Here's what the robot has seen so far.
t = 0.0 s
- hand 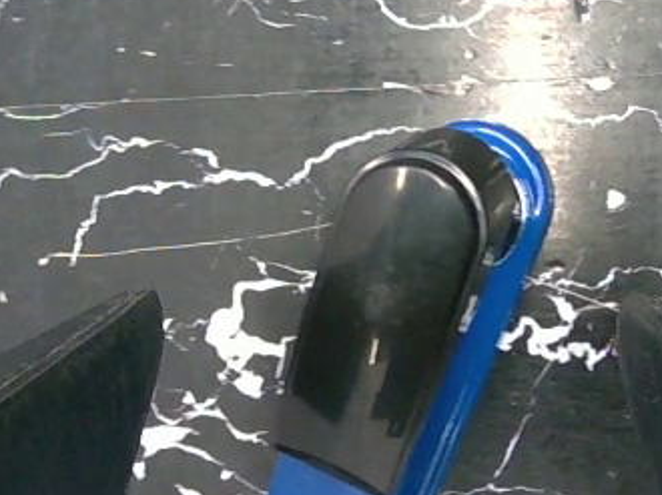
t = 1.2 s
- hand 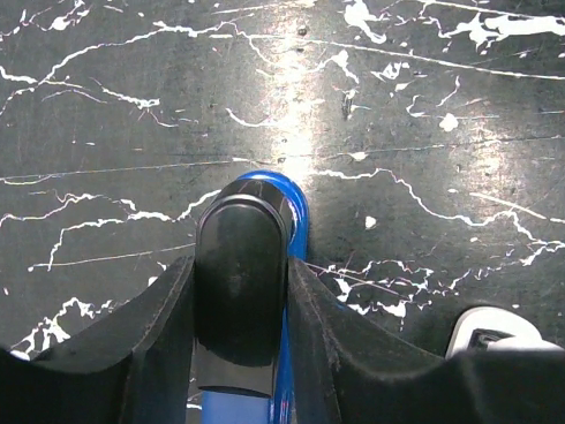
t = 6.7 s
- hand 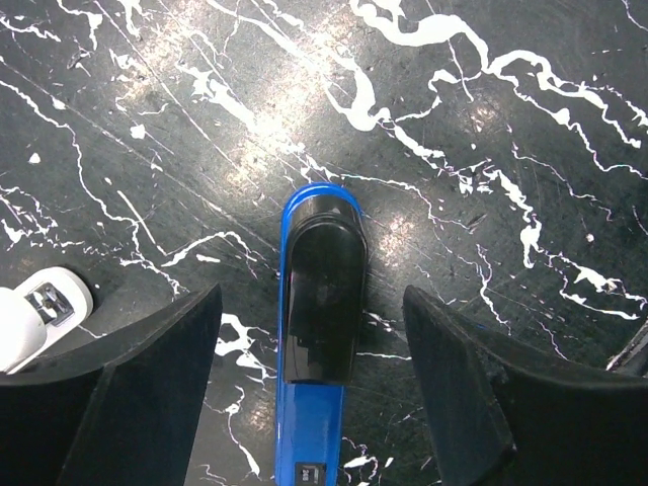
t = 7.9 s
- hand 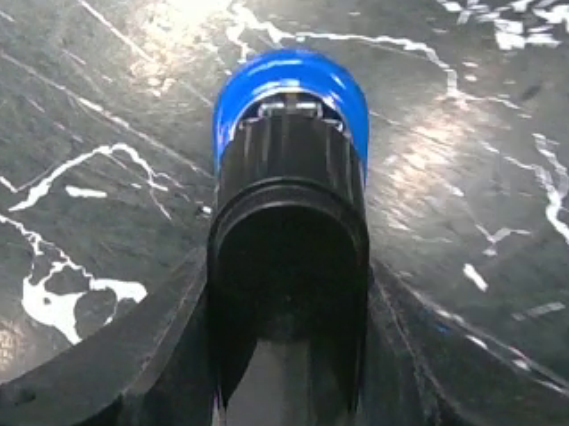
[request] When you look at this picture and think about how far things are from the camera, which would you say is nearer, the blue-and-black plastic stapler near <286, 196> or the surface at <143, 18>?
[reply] The blue-and-black plastic stapler near <286, 196>
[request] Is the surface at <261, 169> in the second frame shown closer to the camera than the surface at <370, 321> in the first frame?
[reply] No
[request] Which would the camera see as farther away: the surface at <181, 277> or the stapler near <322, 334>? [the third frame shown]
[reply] The surface at <181, 277>
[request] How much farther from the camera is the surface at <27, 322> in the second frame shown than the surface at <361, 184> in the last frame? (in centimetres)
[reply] 7.4 centimeters
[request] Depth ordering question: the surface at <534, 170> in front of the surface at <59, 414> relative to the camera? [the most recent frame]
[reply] No
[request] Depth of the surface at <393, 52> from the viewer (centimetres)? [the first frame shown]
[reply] About 19.1 centimeters
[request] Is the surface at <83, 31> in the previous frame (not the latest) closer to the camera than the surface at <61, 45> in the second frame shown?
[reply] Yes
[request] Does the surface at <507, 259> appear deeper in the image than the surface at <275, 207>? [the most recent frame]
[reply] Yes
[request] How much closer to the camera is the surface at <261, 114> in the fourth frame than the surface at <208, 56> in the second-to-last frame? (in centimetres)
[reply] 2.8 centimeters
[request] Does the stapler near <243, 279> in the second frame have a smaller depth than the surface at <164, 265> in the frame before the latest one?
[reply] Yes
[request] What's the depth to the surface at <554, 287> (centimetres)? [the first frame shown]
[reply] About 18.2 centimeters
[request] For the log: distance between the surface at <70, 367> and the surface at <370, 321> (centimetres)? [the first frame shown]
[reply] About 4.9 centimeters
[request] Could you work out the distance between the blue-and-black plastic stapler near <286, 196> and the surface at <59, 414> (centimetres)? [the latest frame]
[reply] About 5.5 centimeters
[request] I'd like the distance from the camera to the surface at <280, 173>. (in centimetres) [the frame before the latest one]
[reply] About 18.2 centimeters
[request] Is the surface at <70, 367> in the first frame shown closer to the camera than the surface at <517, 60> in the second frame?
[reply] Yes
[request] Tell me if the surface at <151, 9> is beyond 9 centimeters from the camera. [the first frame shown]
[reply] Yes
